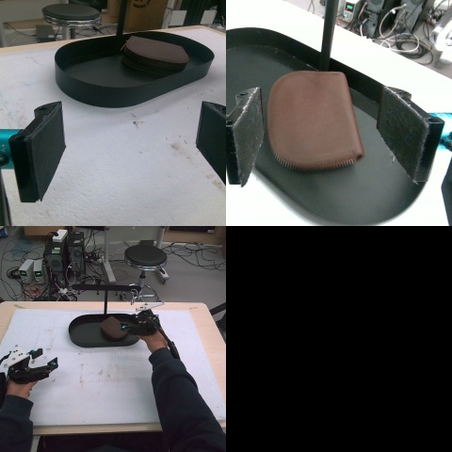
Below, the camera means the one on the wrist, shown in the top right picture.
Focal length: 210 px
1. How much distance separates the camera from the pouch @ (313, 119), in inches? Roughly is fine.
7 in.
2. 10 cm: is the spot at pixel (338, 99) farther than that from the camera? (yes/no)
Yes.
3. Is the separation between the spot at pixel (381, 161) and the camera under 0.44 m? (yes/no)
Yes.
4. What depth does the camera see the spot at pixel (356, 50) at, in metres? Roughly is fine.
0.34 m.
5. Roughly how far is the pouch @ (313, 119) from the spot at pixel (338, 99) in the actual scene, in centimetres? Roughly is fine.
4 cm.
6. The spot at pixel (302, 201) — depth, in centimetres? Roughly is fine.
17 cm.
